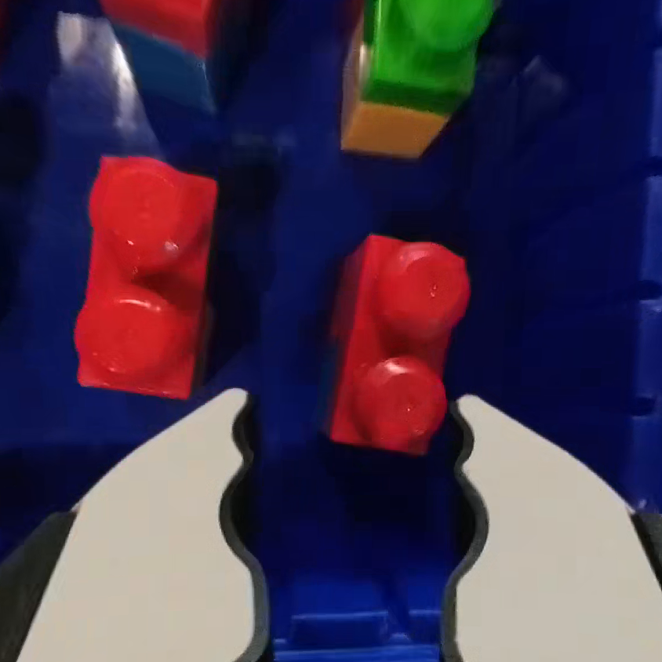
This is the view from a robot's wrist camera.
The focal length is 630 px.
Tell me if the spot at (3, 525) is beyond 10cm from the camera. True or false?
True.
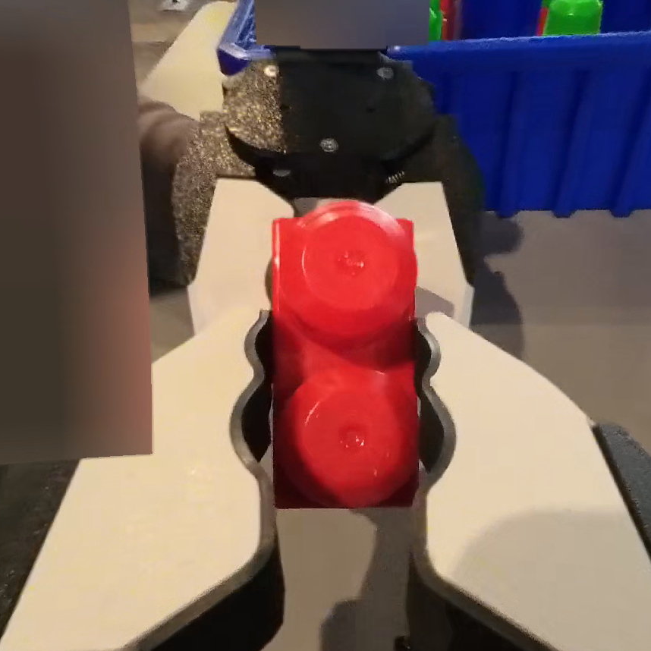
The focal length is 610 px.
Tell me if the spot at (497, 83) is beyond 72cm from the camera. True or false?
False.
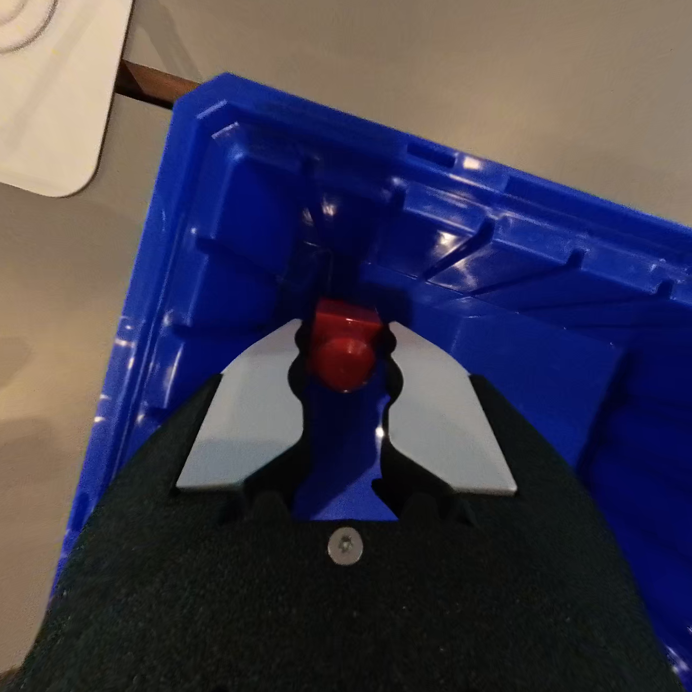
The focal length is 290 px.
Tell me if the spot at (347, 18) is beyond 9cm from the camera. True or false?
True.
